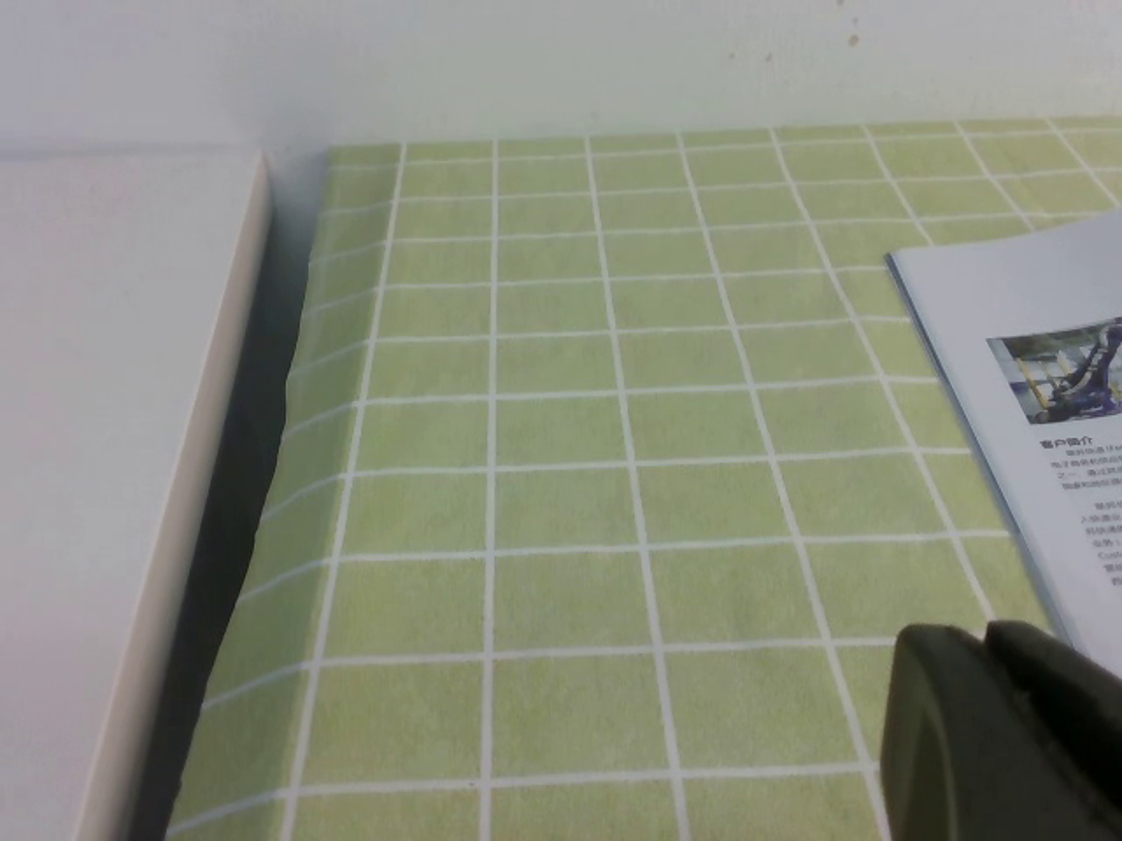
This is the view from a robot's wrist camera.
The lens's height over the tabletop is 24.9 cm.
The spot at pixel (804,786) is 0.0 cm above the tabletop.
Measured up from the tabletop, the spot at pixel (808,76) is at 2.7 cm.
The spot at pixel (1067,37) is 4.3 cm above the tabletop.
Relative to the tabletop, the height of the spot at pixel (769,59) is 3.7 cm.
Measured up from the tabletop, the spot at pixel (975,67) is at 2.8 cm.
